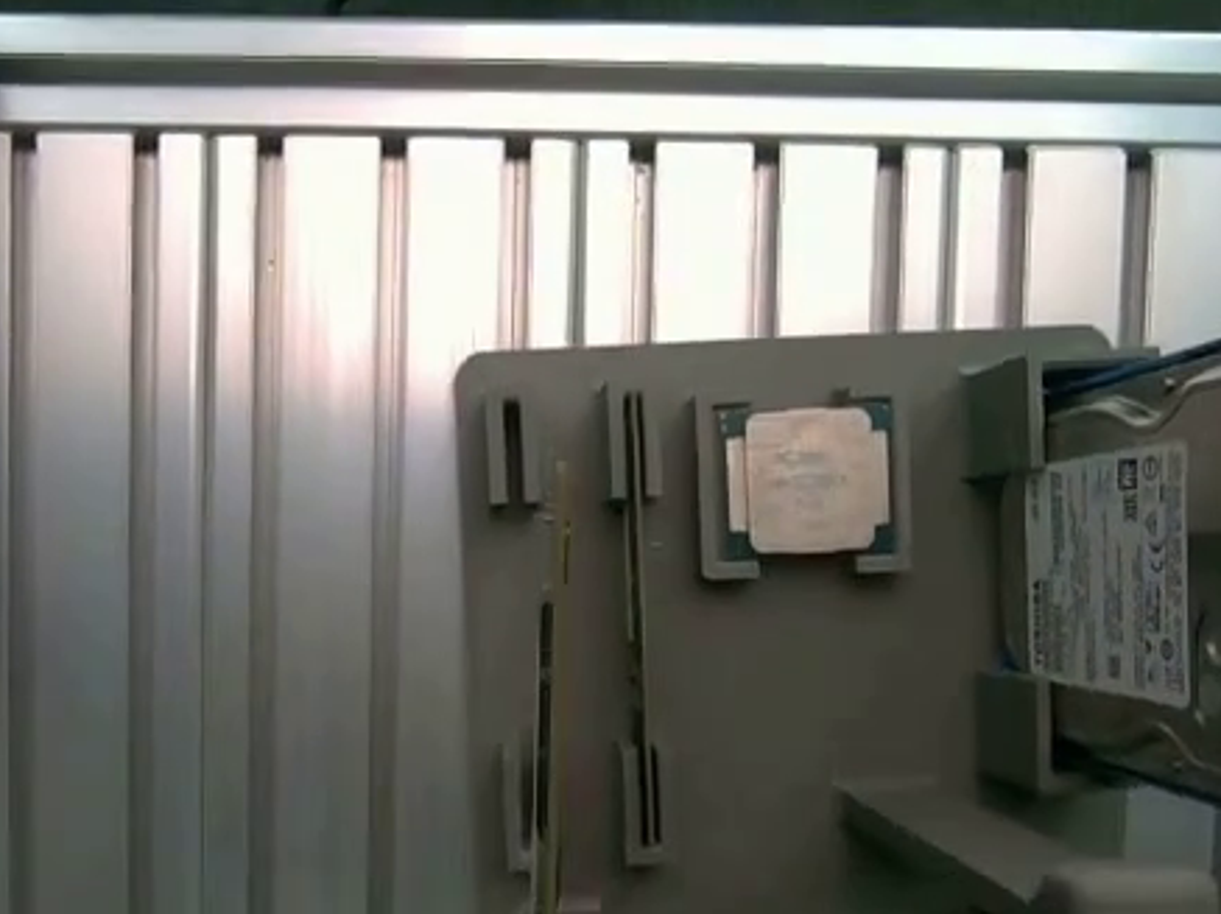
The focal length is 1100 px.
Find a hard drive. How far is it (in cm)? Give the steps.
Position in the image: (1177, 549)
Edges: (1180, 359), (1180, 789)
Span in the image = 789 - 359 = 430 px
Physical span ~ 10.1 cm
Depth = focal length * physical span / span in the image = 1100 * 10.1 / 430 = 25.8 cm
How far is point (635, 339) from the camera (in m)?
0.35
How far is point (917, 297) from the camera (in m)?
0.35
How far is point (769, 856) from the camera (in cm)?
35.0
